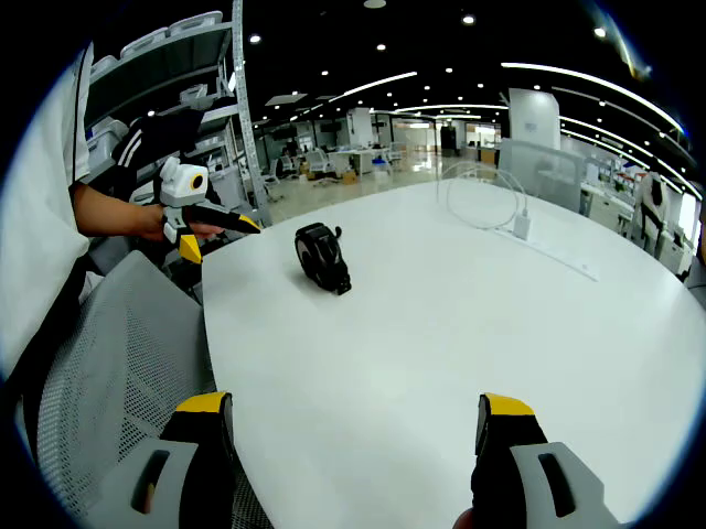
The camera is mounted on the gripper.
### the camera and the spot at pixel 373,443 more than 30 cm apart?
no

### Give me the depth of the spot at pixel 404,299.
30.0 cm

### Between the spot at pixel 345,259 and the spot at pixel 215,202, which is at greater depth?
the spot at pixel 215,202

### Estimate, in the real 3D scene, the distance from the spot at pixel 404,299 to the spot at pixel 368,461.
20.3 cm

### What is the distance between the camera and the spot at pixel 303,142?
481.8 cm

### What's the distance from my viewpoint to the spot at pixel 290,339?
26.0 cm

